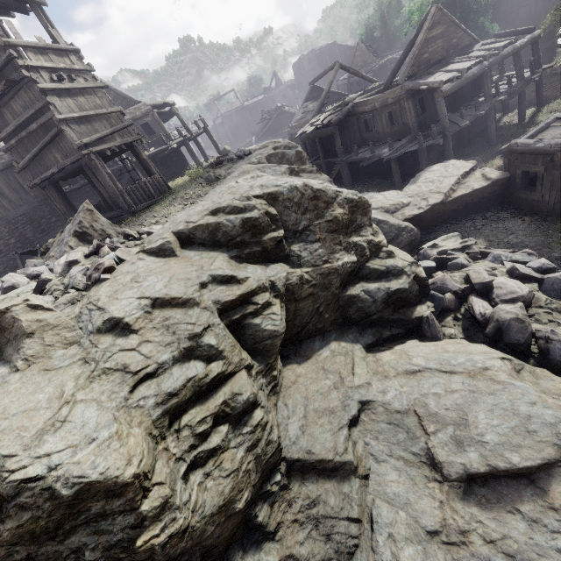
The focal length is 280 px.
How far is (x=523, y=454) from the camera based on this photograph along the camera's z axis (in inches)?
192

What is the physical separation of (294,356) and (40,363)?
5.23 m

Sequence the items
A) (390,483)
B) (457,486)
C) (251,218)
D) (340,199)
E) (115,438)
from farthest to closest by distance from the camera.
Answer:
(340,199) → (251,218) → (390,483) → (457,486) → (115,438)

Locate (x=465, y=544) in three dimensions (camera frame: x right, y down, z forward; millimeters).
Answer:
(3040, 4354, 4621)

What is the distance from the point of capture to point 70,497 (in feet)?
9.89

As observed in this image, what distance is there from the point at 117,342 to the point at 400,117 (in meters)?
21.4

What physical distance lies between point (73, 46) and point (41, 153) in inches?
186

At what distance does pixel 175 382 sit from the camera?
4.23 metres

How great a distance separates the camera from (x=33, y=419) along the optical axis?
3.29m

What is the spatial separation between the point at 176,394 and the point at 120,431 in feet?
2.68

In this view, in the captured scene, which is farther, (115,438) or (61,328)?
(61,328)

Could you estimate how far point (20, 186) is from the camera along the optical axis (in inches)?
674

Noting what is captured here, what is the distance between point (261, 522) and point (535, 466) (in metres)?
4.74

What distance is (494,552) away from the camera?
446 centimetres

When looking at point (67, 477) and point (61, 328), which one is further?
point (61, 328)

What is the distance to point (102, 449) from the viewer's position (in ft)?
10.8

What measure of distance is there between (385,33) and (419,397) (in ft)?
204

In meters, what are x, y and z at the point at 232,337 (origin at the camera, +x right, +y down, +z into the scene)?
(-0.94, 1.12, 5.50)

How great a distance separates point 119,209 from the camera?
1204 centimetres

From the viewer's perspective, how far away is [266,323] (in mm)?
5918

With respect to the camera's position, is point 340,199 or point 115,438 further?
point 340,199

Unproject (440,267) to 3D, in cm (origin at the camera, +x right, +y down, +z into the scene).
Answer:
(624, -50, 1095)

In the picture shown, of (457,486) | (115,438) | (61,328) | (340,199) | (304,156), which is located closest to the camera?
(115,438)
